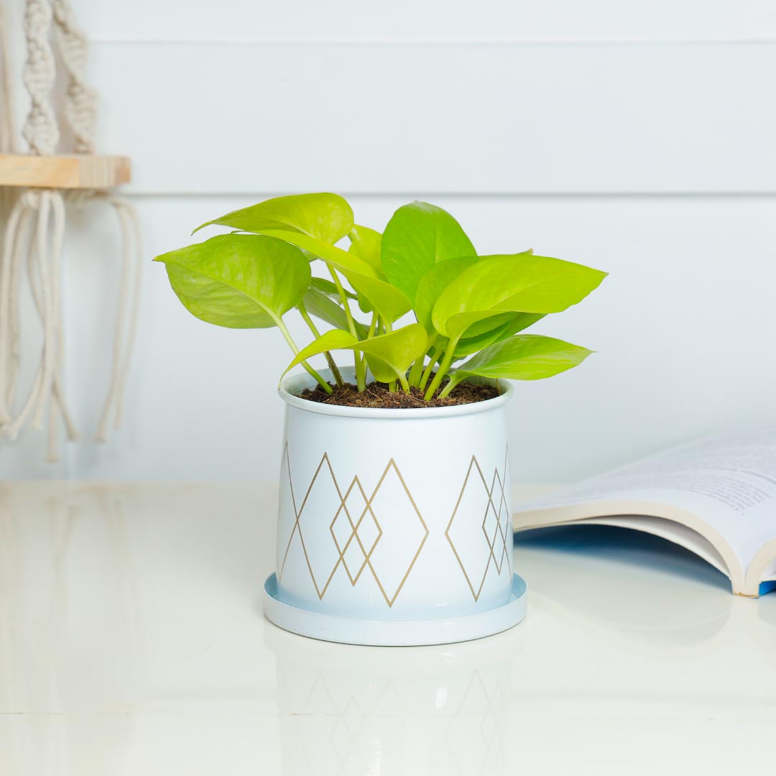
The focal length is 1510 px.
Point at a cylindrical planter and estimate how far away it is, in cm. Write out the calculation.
Pixel: (395, 524)
Edges: (292, 377), (474, 636)
Apparent size = sqrt((474 - 292)**2 + (636 - 377)**2) = 317 px
Physical size ~ 14.8 cm
Distance = focal length * physical size / apparent size = 1510 * 14.8 / 317 = 70.5 cm
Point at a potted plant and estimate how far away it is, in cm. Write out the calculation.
Pixel: (389, 407)
Edges: (339, 196), (426, 640)
Apparent size = sqrt((426 - 339)**2 + (640 - 196)**2) = 452 px
Physical size ~ 21.2 cm
Distance = focal length * physical size / apparent size = 1510 * 21.2 / 452 = 70.8 cm
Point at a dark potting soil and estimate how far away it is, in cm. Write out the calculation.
Pixel: (398, 396)
Edges: (299, 395), (497, 395)
Apparent size = 497 - 299 = 198 px
Physical size ~ 9.6 cm
Distance = focal length * physical size / apparent size = 1510 * 9.6 / 198 = 73.2 cm
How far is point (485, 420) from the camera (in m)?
0.715
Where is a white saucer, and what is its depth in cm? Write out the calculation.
Pixel: (396, 627)
Edges: (271, 620), (524, 615)
Apparent size = sqrt((524 - 271)**2 + (620 - 615)**2) = 253 px
Physical size ~ 12.1 cm
Distance = focal length * physical size / apparent size = 1510 * 12.1 / 253 = 72.2 cm
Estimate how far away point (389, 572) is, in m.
0.700
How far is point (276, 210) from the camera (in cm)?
69.0
